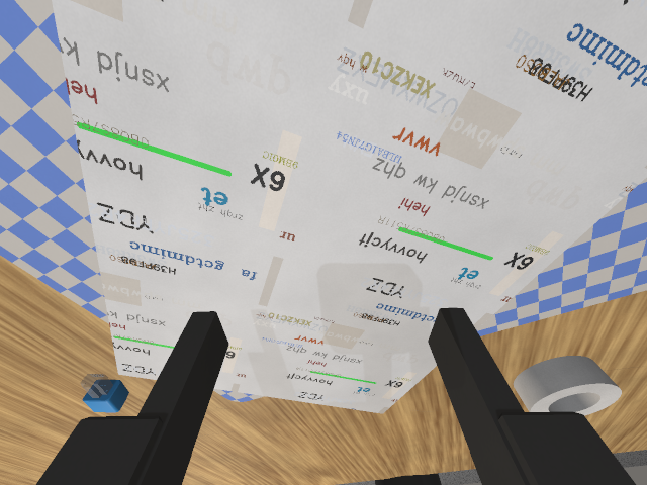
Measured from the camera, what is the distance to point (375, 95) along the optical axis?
3.28 inches

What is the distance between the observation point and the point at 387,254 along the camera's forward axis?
121 mm

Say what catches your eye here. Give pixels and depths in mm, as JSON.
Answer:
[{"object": "plug", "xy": [103, 393], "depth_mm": 173}]

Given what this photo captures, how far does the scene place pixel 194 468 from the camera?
0.30 m

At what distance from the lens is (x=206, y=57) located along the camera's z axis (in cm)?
7.7

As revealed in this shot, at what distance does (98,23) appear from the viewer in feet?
0.24

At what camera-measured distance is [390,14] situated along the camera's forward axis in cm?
7.2

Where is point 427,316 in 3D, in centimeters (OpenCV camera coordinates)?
(6.1, 4.4, 14.7)

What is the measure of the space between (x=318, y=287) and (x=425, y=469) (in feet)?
1.13

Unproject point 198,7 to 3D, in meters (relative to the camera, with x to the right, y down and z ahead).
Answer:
(-0.035, -0.066, 0.070)

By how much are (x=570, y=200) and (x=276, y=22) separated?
131 mm

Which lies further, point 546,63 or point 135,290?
point 135,290

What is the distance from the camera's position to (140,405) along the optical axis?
207 mm

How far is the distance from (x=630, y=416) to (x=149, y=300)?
415mm

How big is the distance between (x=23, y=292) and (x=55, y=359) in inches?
2.58

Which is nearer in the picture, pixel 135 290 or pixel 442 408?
pixel 135 290

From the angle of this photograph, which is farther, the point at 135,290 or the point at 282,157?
the point at 135,290

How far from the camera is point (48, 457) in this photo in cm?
27.1
